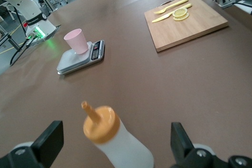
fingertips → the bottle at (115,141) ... 11.5 centimetres
